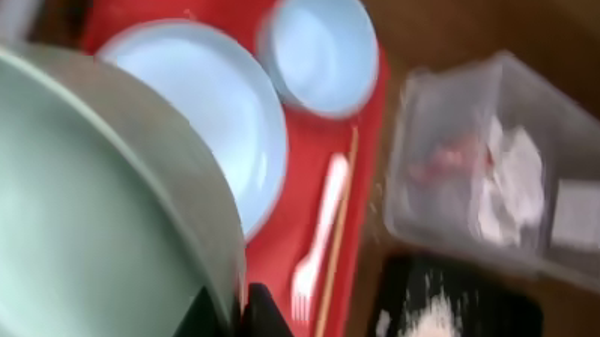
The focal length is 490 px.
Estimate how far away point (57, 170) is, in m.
0.134
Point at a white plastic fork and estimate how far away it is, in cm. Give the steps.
Position in the image: (306, 271)
Opposite edges: (295, 319), (339, 153)
Size in the image = √((339 − 295)² + (319 − 153)²) = 172 px
Physical size ≈ 15.9 cm
Depth = focal length × physical size / size in the image = 490 × 15.9 / 172 = 45.3 cm
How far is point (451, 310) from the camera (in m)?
0.564
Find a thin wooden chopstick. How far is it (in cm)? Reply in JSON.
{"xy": [352, 151], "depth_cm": 48.7}
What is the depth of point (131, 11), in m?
0.376
